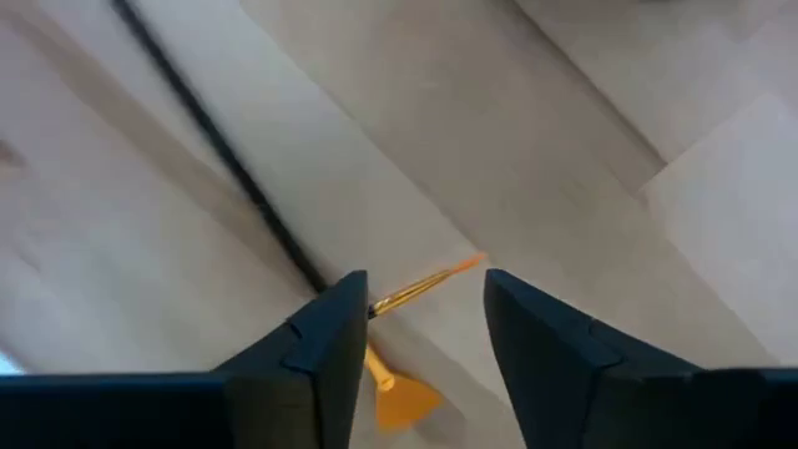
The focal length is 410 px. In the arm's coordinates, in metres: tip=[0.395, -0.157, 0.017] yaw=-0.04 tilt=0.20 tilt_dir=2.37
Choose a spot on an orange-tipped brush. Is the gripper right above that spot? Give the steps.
Orange-tipped brush: at (418, 293)
Spot straight below the gripper: (440, 262)
Gap right in the image ~ -0.008 m
Gap up in the image ~ -0.011 m
Image right, in the arm's axes = (cos(yaw), sin(yaw)) = (cos(-0.04), sin(-0.04)) = (0.999, -0.040)
Image up, in the arm's axes = (-sin(yaw), cos(yaw)) = (0.040, 0.999)
Move = gap right * image right + gap up * image up = -0.008 * (0.999, -0.040) + (-0.011) * (0.040, 0.999) = (-0.008, -0.011) m
New position = tip + move = (0.395, -0.157) + (-0.008, -0.011) = (0.387, -0.168) m
Length of the move = sqrt((-0.008)**2 + (-0.011)**2) = 0.014 m
Lined up (within 0.02 m)? 0.014 < 0.02, so yes
